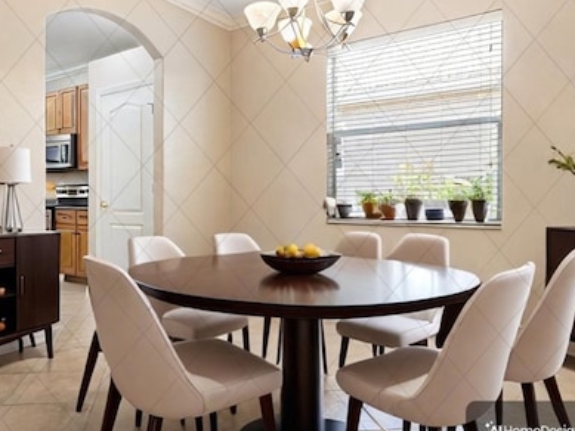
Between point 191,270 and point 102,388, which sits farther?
point 102,388

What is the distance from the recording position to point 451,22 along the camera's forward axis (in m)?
3.83

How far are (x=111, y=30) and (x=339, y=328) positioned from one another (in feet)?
12.7

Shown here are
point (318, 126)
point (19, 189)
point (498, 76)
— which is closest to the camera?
point (19, 189)

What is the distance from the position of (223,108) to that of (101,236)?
1961mm

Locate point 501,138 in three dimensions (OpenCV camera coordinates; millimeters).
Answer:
(1495, -556, 3714)

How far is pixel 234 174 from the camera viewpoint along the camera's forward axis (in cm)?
495

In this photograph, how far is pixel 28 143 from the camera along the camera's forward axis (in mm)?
3011

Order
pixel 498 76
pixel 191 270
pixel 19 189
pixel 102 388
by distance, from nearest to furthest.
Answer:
pixel 191 270, pixel 102 388, pixel 19 189, pixel 498 76

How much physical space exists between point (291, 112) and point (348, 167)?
738mm

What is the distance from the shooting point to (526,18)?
355 cm

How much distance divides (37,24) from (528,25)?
3316 millimetres

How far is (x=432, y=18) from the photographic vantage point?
3890mm

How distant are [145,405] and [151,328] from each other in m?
0.26

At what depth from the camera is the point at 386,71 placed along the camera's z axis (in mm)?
4163

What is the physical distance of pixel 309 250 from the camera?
206 centimetres

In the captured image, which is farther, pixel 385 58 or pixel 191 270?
pixel 385 58

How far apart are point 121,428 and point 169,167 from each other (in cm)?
260

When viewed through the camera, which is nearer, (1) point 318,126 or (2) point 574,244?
(2) point 574,244

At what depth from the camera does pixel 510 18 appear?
3.61 meters

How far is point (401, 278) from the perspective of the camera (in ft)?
6.40

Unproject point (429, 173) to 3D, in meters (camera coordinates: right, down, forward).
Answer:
(1.09, -0.34, 4.03)

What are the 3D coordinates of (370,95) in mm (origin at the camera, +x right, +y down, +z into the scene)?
(676, -1020, 4227)
